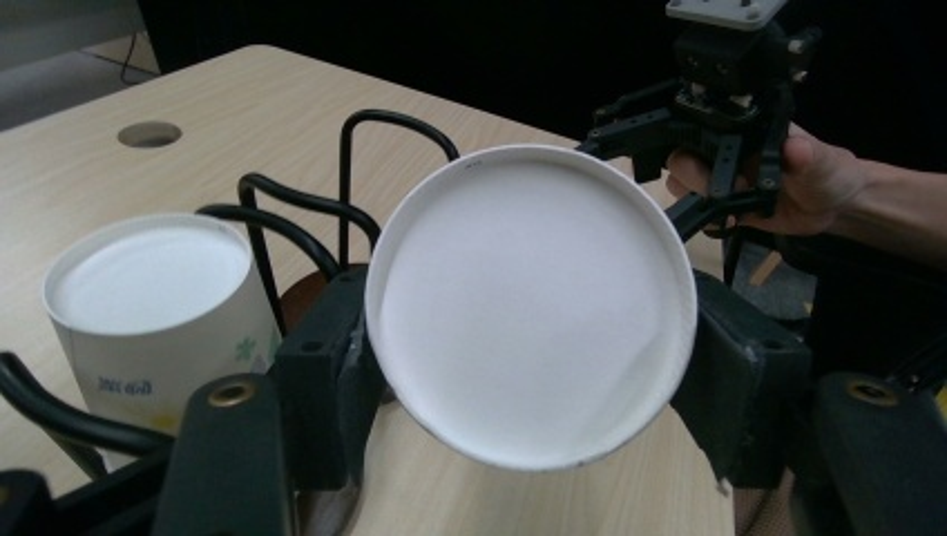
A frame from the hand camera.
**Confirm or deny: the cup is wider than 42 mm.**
yes

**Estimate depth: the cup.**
~81 mm

